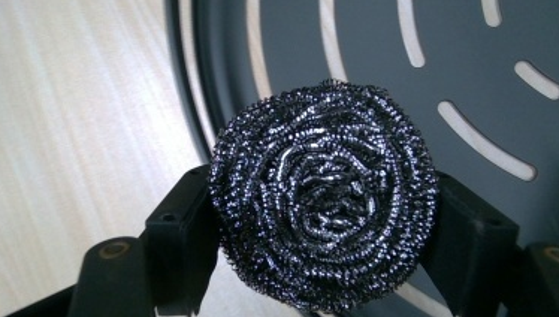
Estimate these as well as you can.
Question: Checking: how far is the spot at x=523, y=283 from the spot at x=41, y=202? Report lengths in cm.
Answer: 23.3

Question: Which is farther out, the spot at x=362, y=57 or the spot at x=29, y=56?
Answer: spot at x=29, y=56

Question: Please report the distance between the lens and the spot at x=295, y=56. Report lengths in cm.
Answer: 17.4

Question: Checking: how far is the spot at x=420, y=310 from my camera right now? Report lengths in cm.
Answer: 16.2

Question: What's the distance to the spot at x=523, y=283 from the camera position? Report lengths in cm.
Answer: 6.0

